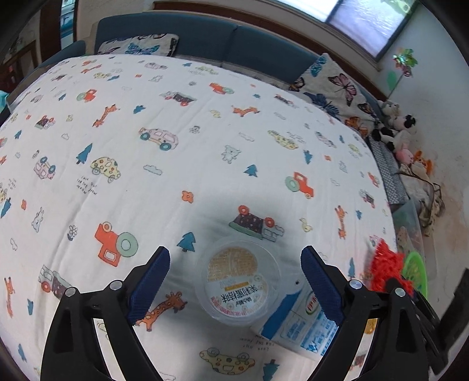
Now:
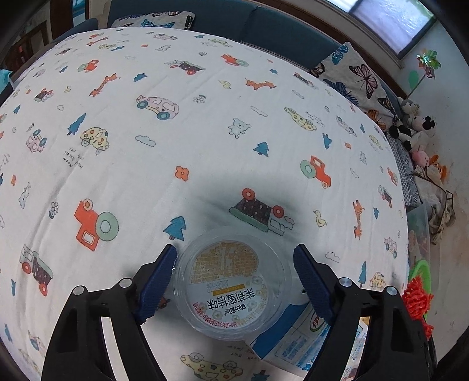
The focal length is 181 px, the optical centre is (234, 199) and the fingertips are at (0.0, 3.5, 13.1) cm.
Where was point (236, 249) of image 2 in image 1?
[239, 253]
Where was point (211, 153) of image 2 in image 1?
[209, 178]
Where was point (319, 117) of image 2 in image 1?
[300, 135]
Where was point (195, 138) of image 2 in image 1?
[195, 166]
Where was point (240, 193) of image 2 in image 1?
[236, 209]
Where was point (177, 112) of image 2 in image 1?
[177, 143]
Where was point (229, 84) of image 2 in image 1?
[218, 113]
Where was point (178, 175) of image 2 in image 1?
[184, 198]
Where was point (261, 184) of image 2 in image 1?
[253, 201]
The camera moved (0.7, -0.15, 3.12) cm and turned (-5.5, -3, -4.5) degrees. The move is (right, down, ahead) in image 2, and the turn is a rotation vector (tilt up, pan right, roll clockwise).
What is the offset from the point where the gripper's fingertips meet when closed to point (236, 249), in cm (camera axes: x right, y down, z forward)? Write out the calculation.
Same point in image 1: (239, 253)
Lens distortion: small
Without the rotation = (239, 253) rotated by (5.5, 3, 4.5) degrees = (245, 235)
Parallax in y = 235 - 249 = -14 px
Pixels from centre = 235 - 199 = 36 px
Depth = (focal length * move down - pixels from centre * move ahead) / parallax = (181 * (-0.15) - 36 * 3.12) / (-14) = (-27.15 - 112.32) / (-14) = -139.47 / (-14) = 10.0 cm
Right of the camera = (x - centre x) * depth / focal length = (236 - 234) * 10.0 / 181 = 0.1 cm
Down from the camera = (y - centre y) * depth / focal length = (249 - 199) * 10.0 / 181 = 2.8 cm
Offset = (right, down, depth) - fingertips = (0.1, 2.8, 10.0) - (0.0, 3.5, 13.1) = (0.1, -0.7, -3.1) cm
If I closed now, would that point be between the fingertips? maybe
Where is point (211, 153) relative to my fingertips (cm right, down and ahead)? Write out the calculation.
Same point in image 1: (209, 178)
Lens distortion: too large to triangulate
Depth by eye ~ 15.5 cm
Right of the camera ~ -2.0 cm
Down from the camera ~ -4.1 cm
Offset = (right, down, depth) - fingertips = (-2.0, -4.1, 15.5) - (0.0, 3.5, 13.1) = (-2.0, -7.6, 2.4) cm
If I closed now, would that point be between the fingertips? no
